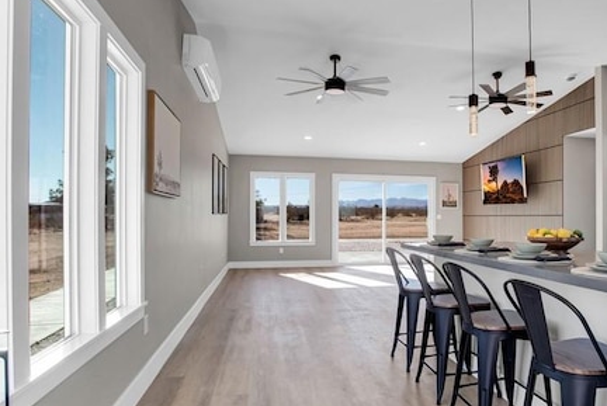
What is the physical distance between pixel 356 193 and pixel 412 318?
25.3 ft

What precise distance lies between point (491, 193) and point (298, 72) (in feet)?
16.6

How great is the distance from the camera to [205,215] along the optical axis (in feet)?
21.2

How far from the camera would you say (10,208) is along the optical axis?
1.67 m

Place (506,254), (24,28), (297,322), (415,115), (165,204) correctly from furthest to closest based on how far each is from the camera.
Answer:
1. (415,115)
2. (297,322)
3. (165,204)
4. (506,254)
5. (24,28)

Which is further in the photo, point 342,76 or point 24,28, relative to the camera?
point 342,76

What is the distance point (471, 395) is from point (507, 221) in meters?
6.59

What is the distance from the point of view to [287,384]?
10.5 feet

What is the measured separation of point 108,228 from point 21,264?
123cm

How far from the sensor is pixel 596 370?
1537 mm

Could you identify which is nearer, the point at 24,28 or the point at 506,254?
the point at 24,28

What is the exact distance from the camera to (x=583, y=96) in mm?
6368

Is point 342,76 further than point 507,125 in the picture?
No

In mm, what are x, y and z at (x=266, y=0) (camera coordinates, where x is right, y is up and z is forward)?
(-328, 1886, 4387)

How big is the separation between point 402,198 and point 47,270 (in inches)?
379

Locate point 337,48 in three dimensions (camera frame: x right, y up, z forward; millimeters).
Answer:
(432, 1854, 5531)

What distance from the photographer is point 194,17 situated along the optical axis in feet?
16.2

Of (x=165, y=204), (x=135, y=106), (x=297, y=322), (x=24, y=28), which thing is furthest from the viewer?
(x=297, y=322)

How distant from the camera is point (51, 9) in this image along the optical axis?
7.19ft

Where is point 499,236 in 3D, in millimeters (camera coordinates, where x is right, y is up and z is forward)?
(4078, -699, 9090)

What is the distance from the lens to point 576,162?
6943 millimetres

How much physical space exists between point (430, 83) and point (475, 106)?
8.22ft

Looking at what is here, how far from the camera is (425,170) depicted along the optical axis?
11057mm
